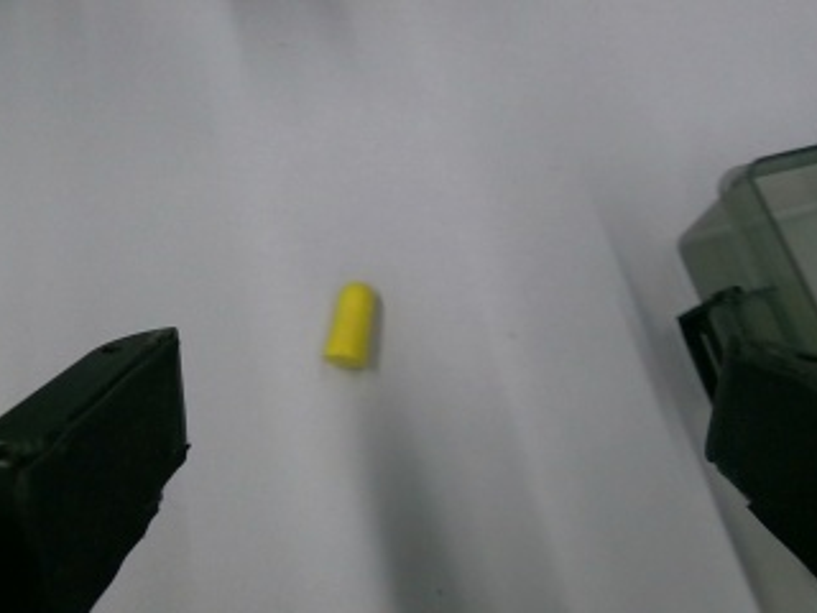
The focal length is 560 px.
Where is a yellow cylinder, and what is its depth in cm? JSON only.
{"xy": [351, 325], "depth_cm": 15.7}
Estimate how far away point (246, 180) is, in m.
0.187
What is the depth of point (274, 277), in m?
0.176
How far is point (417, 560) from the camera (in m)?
0.148
